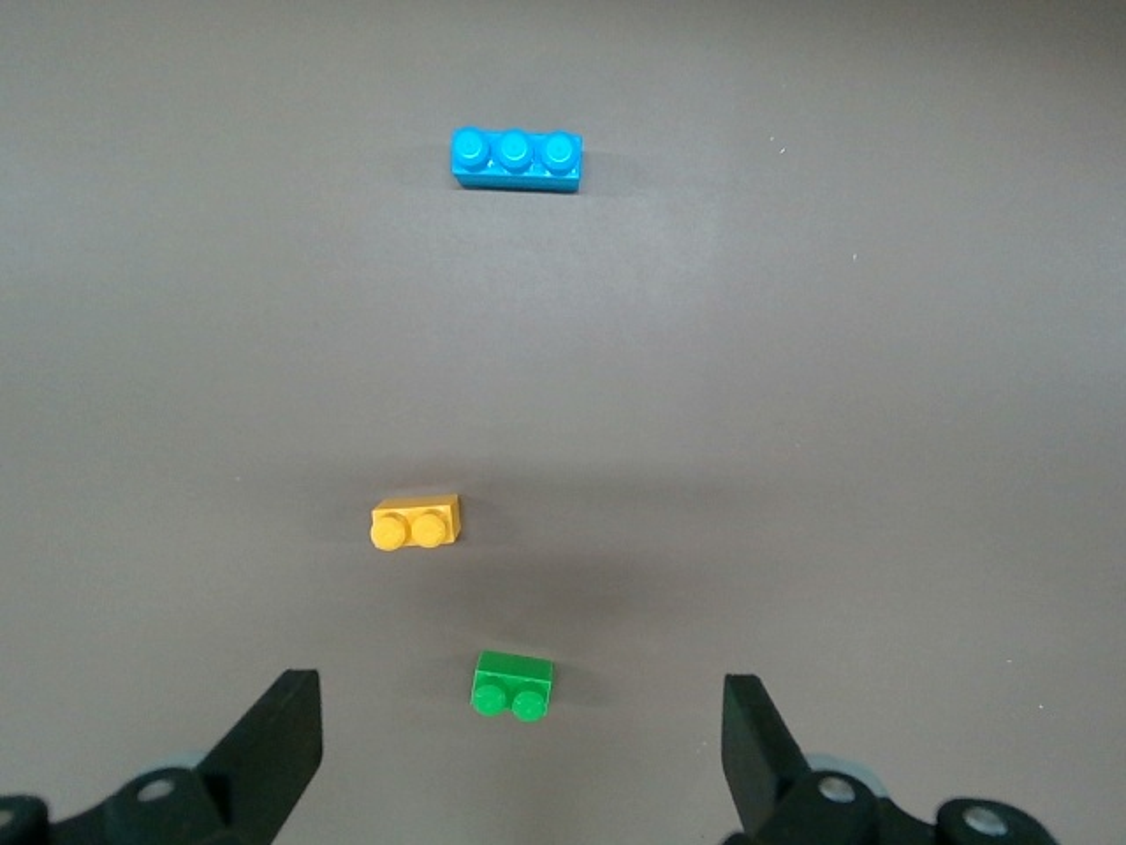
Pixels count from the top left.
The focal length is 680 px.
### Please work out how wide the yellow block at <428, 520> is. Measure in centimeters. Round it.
4

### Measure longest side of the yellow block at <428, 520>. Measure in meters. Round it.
0.07

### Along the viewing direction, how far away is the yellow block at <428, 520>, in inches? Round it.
21

